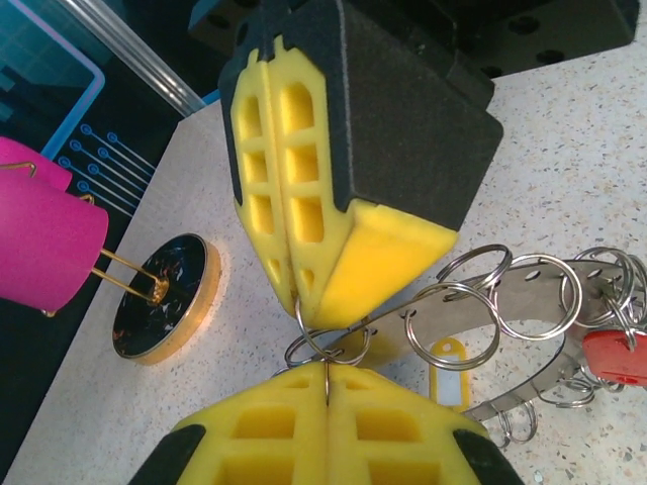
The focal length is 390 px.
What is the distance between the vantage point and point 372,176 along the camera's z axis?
7.4 cm

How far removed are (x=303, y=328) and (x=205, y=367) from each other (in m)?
0.30

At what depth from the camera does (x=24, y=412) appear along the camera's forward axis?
0.50 metres

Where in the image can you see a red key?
(612, 356)

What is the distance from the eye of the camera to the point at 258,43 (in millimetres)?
89

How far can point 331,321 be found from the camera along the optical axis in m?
0.10

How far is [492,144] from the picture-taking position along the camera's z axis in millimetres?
98

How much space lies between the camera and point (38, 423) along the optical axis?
483 millimetres

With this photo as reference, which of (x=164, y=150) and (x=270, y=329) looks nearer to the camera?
(x=270, y=329)

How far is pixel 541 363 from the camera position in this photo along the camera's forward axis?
211 mm

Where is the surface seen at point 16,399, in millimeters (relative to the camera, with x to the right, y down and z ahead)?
(-388, 199, 492)

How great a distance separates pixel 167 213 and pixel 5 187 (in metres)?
0.36

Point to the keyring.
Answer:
[552, 293]

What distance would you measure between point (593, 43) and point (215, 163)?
1.802 ft

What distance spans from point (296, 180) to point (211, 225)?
427mm

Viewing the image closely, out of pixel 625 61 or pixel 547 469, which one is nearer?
pixel 547 469

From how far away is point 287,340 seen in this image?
32.5 cm

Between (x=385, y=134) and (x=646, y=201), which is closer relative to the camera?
(x=385, y=134)

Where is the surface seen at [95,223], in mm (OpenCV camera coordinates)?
(-158, -13, 270)
